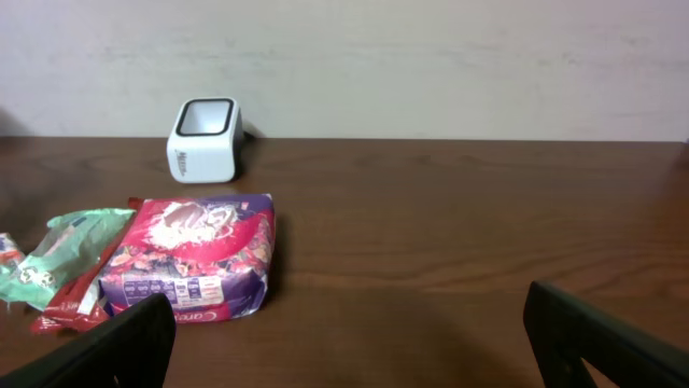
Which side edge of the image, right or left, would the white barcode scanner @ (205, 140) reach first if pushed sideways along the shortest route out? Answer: Left
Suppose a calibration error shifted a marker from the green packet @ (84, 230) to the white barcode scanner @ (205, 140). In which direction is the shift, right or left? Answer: Right
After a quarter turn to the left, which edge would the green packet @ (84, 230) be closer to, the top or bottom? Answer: Bottom
